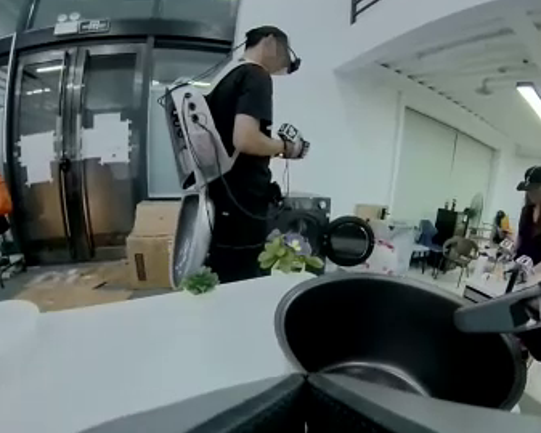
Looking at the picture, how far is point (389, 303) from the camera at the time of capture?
291mm

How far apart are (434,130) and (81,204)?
202.47 inches

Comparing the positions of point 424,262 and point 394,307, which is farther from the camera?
point 424,262

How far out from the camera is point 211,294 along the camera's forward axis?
50.5 cm

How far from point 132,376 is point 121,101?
3.065 m

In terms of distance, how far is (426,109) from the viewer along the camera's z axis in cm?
333.3

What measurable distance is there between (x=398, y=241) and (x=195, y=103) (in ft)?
9.507

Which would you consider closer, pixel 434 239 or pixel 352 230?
pixel 352 230

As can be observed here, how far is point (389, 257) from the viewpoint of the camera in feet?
7.919

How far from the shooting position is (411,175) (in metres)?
3.515

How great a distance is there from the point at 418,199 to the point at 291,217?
9.039 ft

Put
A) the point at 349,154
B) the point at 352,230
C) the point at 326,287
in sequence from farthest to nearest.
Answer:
the point at 349,154, the point at 352,230, the point at 326,287

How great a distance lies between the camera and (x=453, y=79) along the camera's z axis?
2.628 meters

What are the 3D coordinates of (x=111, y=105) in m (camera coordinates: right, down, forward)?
(-1.776, -1.288, 2.468)

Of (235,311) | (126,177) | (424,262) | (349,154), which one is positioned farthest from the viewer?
(424,262)

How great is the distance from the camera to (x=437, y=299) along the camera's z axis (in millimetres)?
253

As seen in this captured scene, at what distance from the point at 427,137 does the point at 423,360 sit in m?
4.285

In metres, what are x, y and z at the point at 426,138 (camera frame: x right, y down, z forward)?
(2.484, -1.366, 3.483)

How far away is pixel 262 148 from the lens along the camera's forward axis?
3.212ft

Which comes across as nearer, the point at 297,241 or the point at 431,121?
the point at 297,241

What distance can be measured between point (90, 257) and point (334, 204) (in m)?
3.155

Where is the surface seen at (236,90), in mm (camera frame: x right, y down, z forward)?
(-141, -508, 952)

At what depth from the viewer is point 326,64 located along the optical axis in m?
2.789
